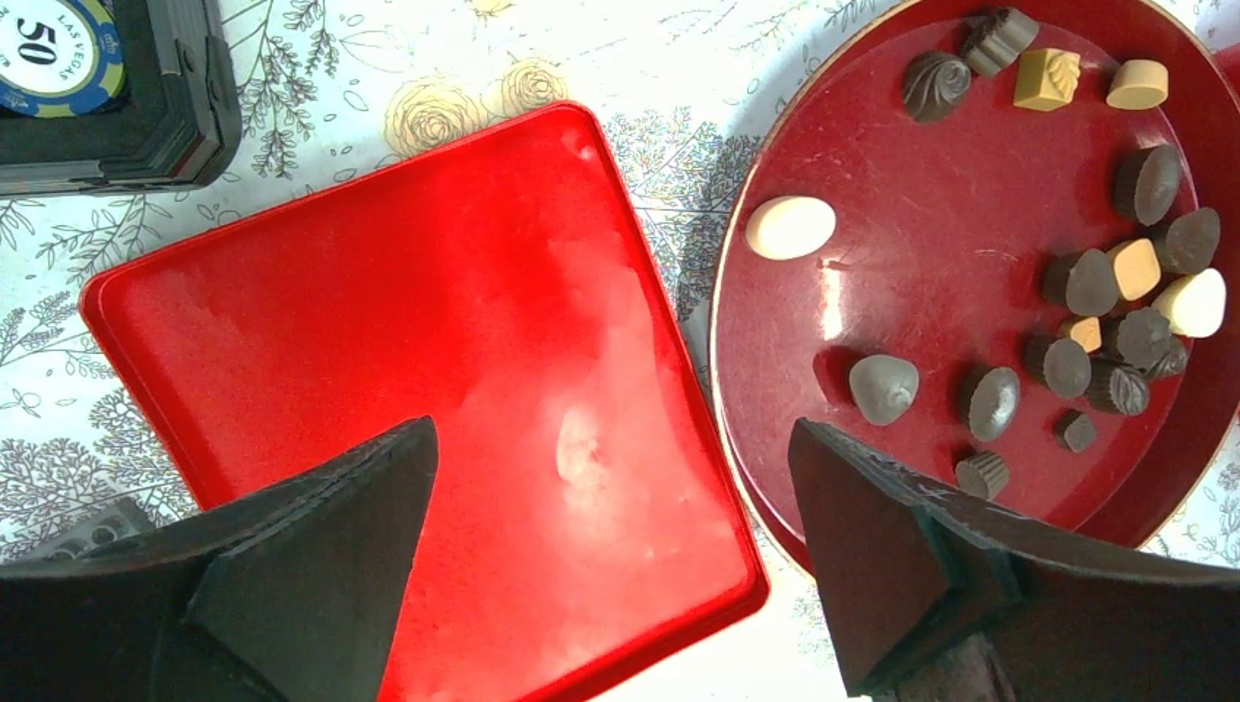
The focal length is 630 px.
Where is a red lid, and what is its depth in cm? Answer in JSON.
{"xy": [440, 291], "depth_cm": 25.4}
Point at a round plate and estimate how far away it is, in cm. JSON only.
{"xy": [970, 196], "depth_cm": 29.7}
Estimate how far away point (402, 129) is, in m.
0.242
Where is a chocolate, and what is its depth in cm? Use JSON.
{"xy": [1147, 179], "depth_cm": 29.7}
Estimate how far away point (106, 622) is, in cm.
5.5
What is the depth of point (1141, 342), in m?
0.311
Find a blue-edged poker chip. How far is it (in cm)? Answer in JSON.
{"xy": [62, 66], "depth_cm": 17.6}
